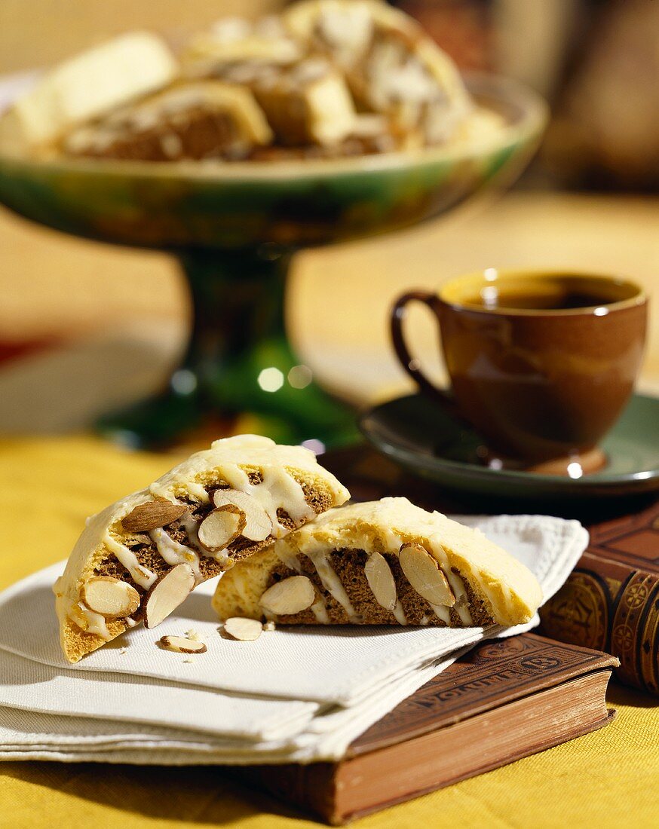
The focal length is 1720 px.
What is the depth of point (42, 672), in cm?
55.3
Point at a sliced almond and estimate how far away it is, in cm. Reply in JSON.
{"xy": [425, 574], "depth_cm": 55.2}
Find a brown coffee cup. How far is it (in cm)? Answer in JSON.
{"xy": [534, 357], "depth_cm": 65.5}
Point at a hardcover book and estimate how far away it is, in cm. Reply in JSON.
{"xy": [455, 729], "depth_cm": 52.0}
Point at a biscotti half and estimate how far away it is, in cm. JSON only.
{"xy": [382, 573], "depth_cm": 55.6}
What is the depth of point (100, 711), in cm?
52.5
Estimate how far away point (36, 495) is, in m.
0.809
